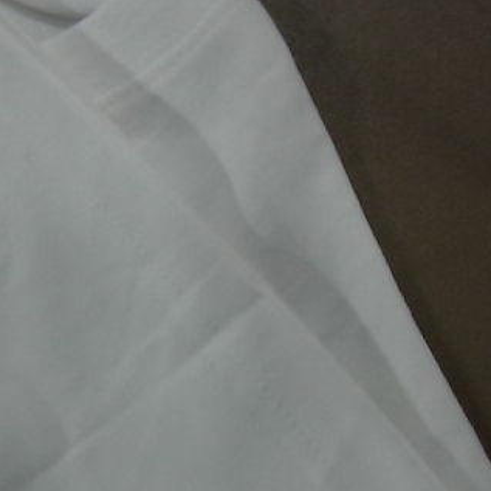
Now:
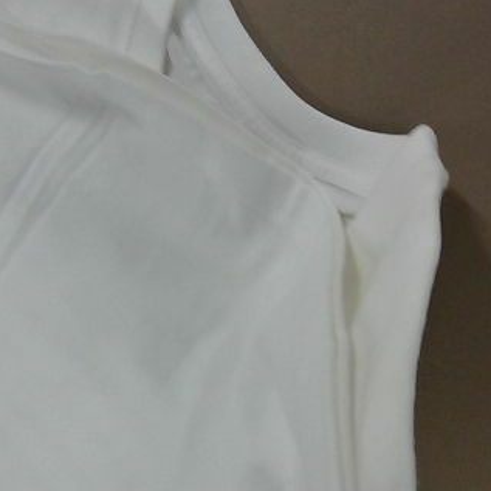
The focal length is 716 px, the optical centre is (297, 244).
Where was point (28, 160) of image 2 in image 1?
out of view
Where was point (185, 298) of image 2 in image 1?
out of view
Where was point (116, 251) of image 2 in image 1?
out of view
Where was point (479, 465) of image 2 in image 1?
out of view
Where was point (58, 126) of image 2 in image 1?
out of view
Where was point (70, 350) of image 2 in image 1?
out of view
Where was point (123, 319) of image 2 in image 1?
out of view
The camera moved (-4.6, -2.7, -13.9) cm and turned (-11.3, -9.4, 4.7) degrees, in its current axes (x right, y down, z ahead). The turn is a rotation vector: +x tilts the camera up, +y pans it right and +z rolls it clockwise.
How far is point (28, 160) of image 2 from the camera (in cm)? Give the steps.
In image 1: out of view, so can't triangulate
Depth by eye ~ 32.4 cm
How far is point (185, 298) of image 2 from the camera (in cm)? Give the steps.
In image 1: out of view, so can't triangulate
Depth by eye ~ 30.7 cm
